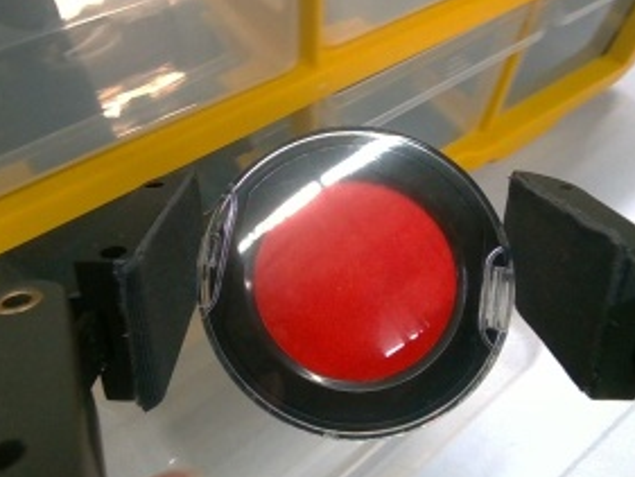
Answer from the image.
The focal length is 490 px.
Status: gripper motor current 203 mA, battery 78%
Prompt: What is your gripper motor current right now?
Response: My gripper motor current is 203 mA.

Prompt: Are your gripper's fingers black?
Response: Yes, they're black.

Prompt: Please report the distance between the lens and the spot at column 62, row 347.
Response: Roughly 6.3 cm

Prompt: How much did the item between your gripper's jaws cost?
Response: I can't tell its price from the photo.

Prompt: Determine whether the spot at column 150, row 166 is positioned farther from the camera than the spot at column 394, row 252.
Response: Yes

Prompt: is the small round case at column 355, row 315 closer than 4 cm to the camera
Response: No

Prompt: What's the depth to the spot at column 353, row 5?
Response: Roughly 15.8 cm

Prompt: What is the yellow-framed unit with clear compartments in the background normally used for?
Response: It is normally used for storing and sorting small items.

